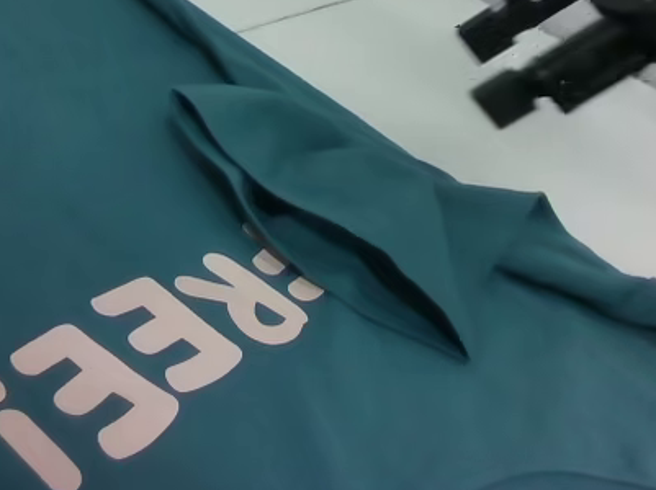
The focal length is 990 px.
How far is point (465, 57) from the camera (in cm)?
69.0
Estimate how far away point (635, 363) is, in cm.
42.8
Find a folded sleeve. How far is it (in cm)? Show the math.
Position in the image: (349, 203)
Edges: (190, 144), (486, 272)
Size in pixels = √((486 − 190)² + (272 − 144)²) = 322 px
Physical size ≈ 14.7 cm
Depth = focal length × physical size / size in pixels = 990 × 14.7 / 322 = 45.2 cm
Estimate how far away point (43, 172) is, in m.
0.421
